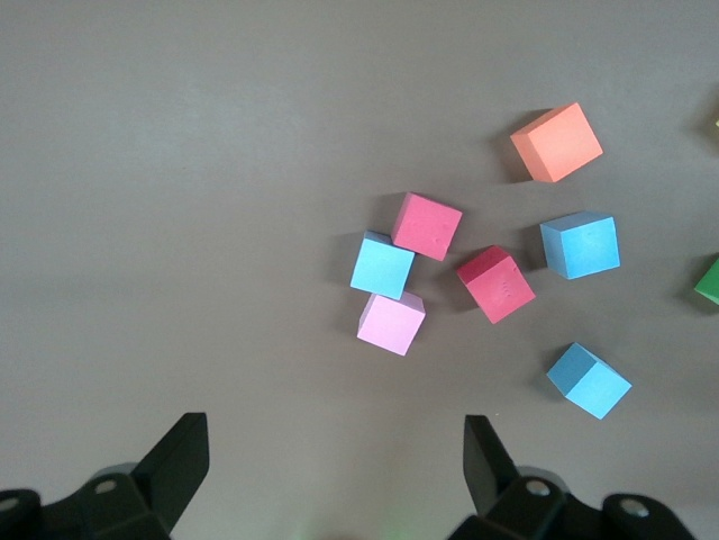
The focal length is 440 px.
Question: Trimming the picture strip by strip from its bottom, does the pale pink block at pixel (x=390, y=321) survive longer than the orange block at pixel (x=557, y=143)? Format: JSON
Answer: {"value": "no"}

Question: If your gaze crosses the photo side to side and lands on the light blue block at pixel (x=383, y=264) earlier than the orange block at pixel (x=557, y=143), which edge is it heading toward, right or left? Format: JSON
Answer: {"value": "right"}

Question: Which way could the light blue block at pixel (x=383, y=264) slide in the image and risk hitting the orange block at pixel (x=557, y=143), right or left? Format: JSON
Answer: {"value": "right"}

